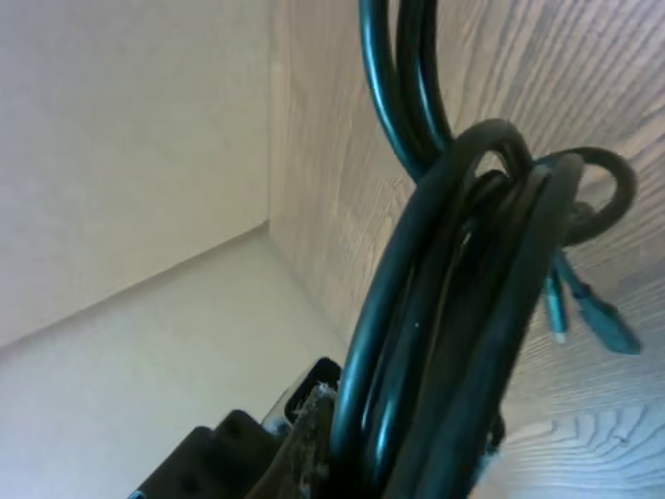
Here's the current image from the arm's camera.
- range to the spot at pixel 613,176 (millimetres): 251
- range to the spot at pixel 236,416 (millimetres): 170
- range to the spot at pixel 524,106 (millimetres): 294
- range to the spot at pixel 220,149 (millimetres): 678
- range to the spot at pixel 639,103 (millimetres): 231
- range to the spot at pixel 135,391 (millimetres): 862
